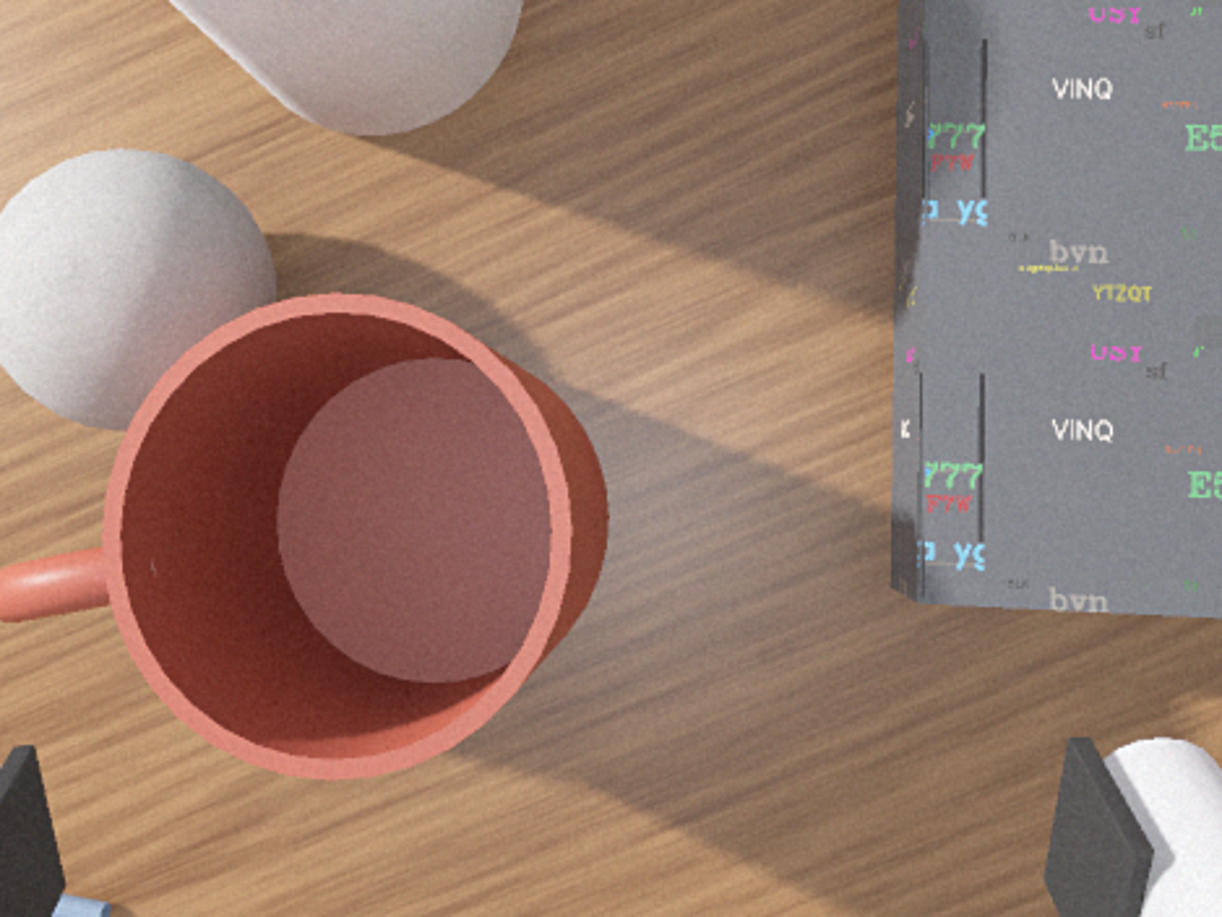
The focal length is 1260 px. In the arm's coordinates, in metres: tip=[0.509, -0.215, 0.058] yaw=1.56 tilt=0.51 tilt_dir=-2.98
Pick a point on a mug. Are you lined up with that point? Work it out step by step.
Mug: at (337, 537)
Where the gripper would land: (631, 633)
Gap right in the picture ≈ -0.063 m
Gap up in the picture ≈ 0.020 m
Picture right, in the arm's axes = (cos(yaw), sin(yaw)) = (cos(1.56), sin(1.56)) = (0.011, 1.000)
Picture up, in the arm's axes = (-sin(yaw), cos(yaw)) = (-1.000, 0.011)
Move = gap right · picture right + gap up · picture up = -0.063 · (0.011, 1.000) + 0.020 · (-1.000, 0.011) = (-0.021, -0.063) m
Target = tip + move = (0.509, -0.215) + (-0.021, -0.063) = (0.488, -0.278) m
Length of the move = √((-0.021)² + (-0.063)²) = 0.066 m
Lined up (within 0.02 m)? 0.066 ≥ 0.02, so no
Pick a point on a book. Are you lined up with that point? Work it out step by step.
Book: at (1142, 175)
Where the gripper would land: (631, 633)
Gap right in the picture ≈ 0.095 m
Gap up in the picture ≈ 0.085 m
Picture right, in the arm's axes = (cos(yaw), sin(yaw)) = (cos(1.56), sin(1.56)) = (0.011, 1.000)
Picture up, in the arm's axes = (-sin(yaw), cos(yaw)) = (-1.000, 0.011)
Move = gap right · picture right + gap up · picture up = 0.095 · (0.011, 1.000) + 0.085 · (-1.000, 0.011) = (-0.084, 0.096) m
Target = tip + move = (0.509, -0.215) + (-0.084, 0.096) = (0.425, -0.119) m
Length of the move = √((-0.084)² + 0.096²) = 0.128 m
Lined up (within 0.02 m)? 0.128 ≥ 0.02, so no
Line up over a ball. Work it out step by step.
Ball: at (115, 280)
Where the gripper would land: (631, 633)
Gap right in the picture ≈ -0.089 m
Gap up in the picture ≈ 0.069 m
Picture right, in the arm's axes = (cos(yaw), sin(yaw)) = (cos(1.56), sin(1.56)) = (0.011, 1.000)
Picture up, in the arm's axes = (-sin(yaw), cos(yaw)) = (-1.000, 0.011)
Move = gap right · picture right + gap up · picture up = -0.089 · (0.011, 1.000) + 0.069 · (-1.000, 0.011) = (-0.070, -0.088) m
Target = tip + move = (0.509, -0.215) + (-0.070, -0.088) = (0.439, -0.303) m
Length of the move = √((-0.070)² + (-0.088)²) = 0.112 m
Already lined up (within 0.02 m)? 0.112 ≥ 0.02, so no
